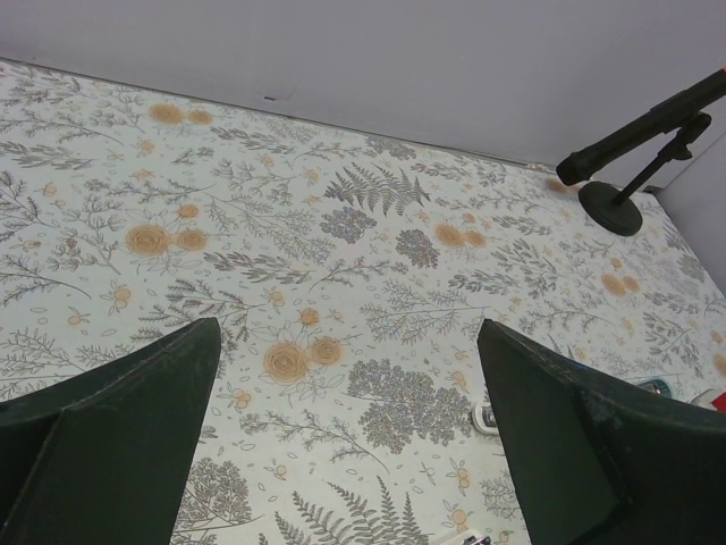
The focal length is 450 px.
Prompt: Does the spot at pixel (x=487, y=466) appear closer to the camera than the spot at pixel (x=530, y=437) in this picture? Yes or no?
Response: no

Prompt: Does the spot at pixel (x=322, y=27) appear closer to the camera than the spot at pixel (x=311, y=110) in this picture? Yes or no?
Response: yes

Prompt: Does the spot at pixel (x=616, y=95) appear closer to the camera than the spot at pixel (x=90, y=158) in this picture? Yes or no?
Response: no

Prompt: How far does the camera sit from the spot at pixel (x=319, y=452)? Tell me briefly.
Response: Around 0.367 m.

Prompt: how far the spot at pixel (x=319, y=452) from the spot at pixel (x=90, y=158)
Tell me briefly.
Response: 0.385 m or so.

